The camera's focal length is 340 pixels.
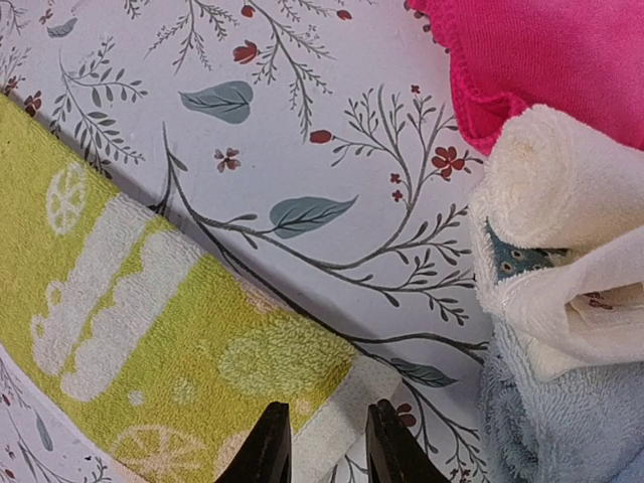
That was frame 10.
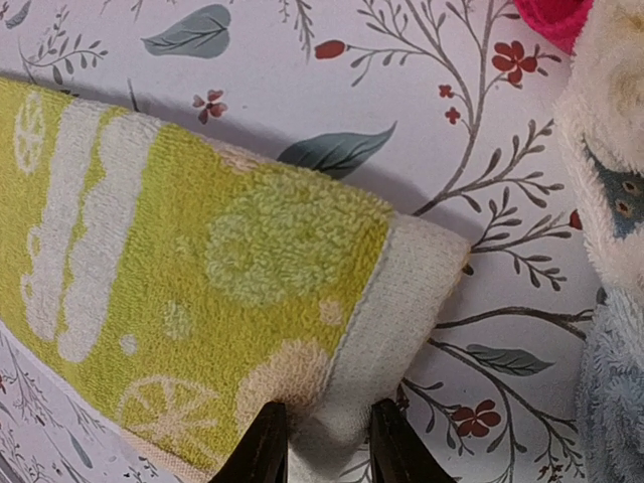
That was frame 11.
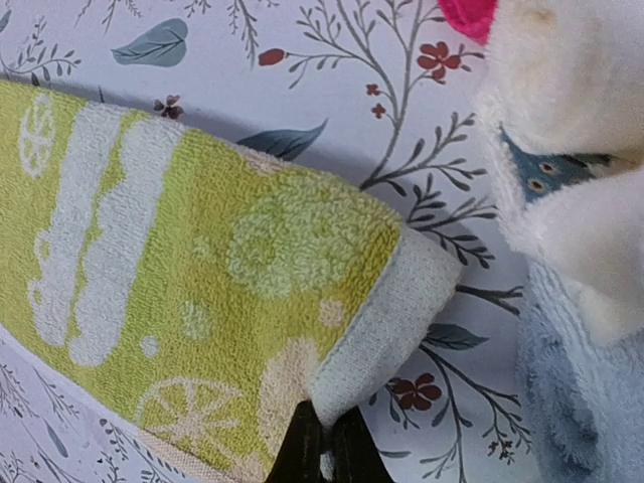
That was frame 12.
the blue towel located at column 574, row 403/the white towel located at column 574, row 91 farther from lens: The blue towel
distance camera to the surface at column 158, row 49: 9.8 centimetres
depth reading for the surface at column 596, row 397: 4.7 centimetres
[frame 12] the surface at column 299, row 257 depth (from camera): 9.4 centimetres
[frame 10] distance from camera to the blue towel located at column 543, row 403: 7.5 centimetres
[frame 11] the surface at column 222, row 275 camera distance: 8.9 centimetres
